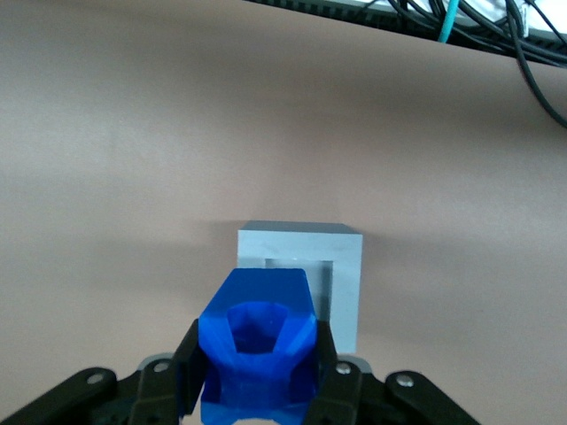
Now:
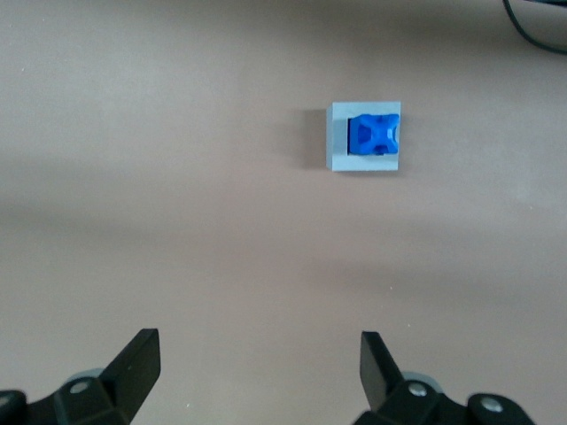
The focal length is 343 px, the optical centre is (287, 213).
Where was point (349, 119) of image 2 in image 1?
[266, 261]
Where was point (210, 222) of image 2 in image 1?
hidden
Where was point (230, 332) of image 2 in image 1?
out of view
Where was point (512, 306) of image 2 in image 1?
out of view
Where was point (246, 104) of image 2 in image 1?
[117, 211]
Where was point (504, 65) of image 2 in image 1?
[529, 162]
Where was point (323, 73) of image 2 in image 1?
[243, 165]
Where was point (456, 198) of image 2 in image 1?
[459, 367]
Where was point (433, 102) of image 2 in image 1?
[420, 215]
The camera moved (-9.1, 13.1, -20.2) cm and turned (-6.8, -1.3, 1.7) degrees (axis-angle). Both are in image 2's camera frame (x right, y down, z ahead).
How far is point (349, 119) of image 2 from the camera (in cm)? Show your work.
Same point in image 1: (266, 261)
Lens distortion: small
With the camera's turn undone = (266, 261) rotated by (6.8, 1.3, -1.7) degrees = (275, 220)
Shift in y = 220 - 119 = 101 px
Pixels from centre = 220 - 213 = 7 px
Depth = (focal length × move down - pixels from centre × move ahead) / shift = (343 × 13.1 - 7 × (-20.2)) / 101 = (4493.3 - (-141.4)) / 101 = 4634.7 / 101 = 45.9 cm
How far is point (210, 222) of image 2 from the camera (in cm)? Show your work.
Same point in image 1: hidden, so can't triangulate
Depth ≈ 55.6 cm
